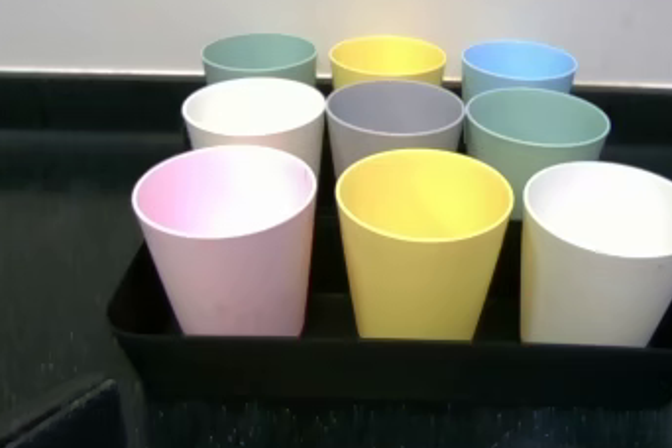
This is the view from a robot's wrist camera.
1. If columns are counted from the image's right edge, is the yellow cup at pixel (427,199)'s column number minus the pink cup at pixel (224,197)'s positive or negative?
negative
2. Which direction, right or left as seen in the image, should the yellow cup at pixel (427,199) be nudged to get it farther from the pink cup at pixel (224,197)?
right
